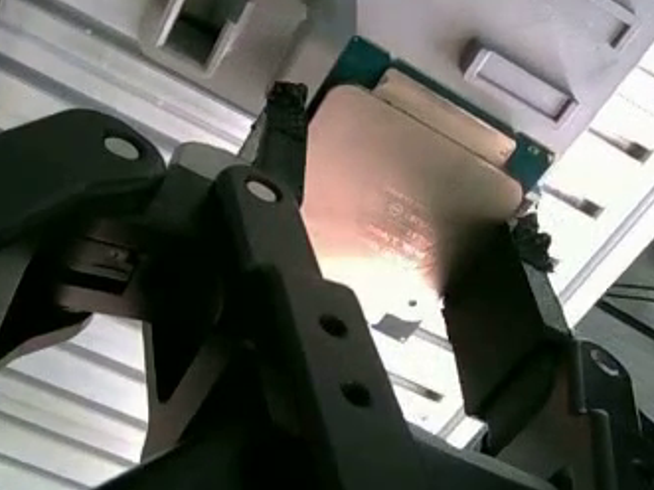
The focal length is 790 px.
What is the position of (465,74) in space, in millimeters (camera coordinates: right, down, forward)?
(66, -82, 375)

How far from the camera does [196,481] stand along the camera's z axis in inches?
2.74

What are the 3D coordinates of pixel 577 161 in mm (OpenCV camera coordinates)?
(134, -45, 418)

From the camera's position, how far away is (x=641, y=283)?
1.498 meters

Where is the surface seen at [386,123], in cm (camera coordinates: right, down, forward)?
(1.0, -2.1, 13.9)

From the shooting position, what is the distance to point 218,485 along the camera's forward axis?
0.070 metres

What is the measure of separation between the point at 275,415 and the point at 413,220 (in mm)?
77

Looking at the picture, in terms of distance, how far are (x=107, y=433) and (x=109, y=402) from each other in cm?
3.0

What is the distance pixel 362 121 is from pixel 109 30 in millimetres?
285

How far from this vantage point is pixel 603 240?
444 mm

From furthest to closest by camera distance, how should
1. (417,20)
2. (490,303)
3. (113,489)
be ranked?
(417,20) > (490,303) > (113,489)

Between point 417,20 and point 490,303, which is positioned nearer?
point 490,303

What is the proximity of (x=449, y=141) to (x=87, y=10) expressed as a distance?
0.967ft

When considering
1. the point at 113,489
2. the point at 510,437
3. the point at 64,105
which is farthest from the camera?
the point at 64,105

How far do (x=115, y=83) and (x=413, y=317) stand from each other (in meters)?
0.289

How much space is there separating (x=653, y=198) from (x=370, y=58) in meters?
0.341

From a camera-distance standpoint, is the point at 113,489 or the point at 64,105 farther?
the point at 64,105

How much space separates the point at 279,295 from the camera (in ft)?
0.284

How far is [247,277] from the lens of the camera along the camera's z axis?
9.1 cm

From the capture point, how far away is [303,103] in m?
0.143

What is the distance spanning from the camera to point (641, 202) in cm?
43.2

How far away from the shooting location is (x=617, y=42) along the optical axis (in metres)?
0.365
